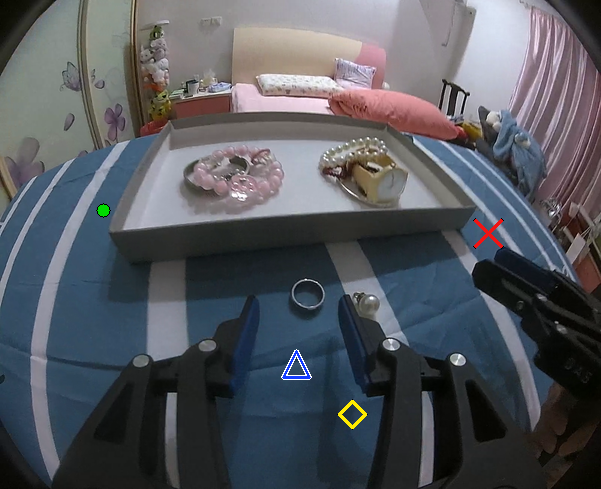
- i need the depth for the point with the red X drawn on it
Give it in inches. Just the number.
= 8.8
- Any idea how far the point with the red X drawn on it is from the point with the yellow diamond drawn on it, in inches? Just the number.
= 10.6
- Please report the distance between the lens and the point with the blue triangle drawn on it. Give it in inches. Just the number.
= 4.6
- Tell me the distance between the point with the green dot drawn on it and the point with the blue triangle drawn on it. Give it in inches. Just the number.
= 9.1
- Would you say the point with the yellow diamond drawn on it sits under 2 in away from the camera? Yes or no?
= No.
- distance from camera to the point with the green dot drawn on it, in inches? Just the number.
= 6.7
